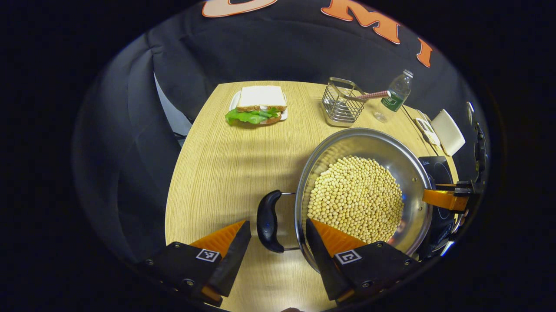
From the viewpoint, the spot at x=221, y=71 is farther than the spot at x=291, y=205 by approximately 185 mm.
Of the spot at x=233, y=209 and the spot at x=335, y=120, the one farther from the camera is the spot at x=335, y=120.
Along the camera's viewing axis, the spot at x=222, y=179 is 210 mm out.
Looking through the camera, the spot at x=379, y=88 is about 379 mm away.
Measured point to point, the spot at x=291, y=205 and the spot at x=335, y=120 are 221 mm apart.
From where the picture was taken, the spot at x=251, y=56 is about 331 mm away.
